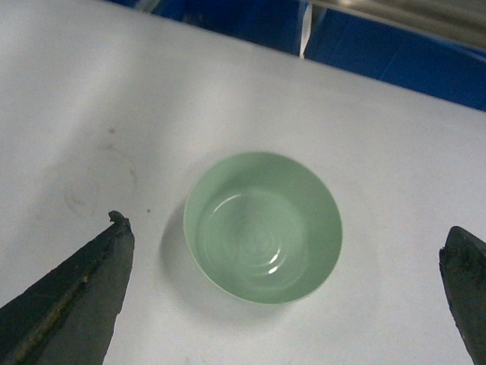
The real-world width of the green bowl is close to 11.7 centimetres.
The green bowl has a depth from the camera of 31.8 centimetres.
